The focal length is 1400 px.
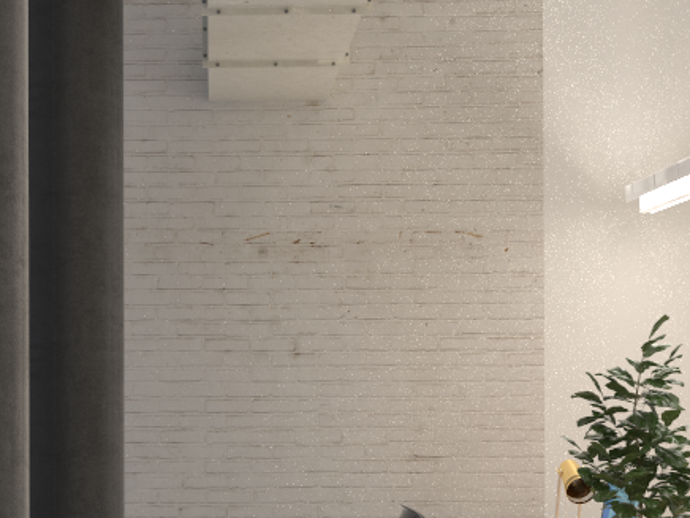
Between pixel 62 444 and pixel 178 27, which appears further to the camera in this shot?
pixel 178 27

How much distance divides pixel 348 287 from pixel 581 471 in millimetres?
2436

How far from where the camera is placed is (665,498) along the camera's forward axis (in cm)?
484

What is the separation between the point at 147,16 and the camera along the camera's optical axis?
7099 mm

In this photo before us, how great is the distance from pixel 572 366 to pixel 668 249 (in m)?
0.75

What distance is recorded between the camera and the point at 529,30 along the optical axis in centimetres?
727

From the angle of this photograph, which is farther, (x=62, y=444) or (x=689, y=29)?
(x=689, y=29)

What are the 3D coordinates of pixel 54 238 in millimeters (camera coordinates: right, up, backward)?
(-1158, 86, -5548)

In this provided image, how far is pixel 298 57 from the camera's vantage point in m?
6.20

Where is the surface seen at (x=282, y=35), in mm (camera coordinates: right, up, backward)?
(-259, 899, -5784)

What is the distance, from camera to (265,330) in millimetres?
7019

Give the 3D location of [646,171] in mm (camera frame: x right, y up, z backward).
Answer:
(1484, 422, -7268)

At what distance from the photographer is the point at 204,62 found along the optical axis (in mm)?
6220

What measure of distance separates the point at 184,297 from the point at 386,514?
58.3 inches

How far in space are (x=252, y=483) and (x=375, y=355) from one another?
35.0 inches

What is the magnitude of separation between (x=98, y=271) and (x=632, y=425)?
85.5 inches

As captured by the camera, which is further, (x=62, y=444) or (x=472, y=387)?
(x=472, y=387)

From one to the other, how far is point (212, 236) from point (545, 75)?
1840 millimetres

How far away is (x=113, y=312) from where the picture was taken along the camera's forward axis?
5.67m

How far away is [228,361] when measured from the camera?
6.99 m

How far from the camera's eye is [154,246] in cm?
700
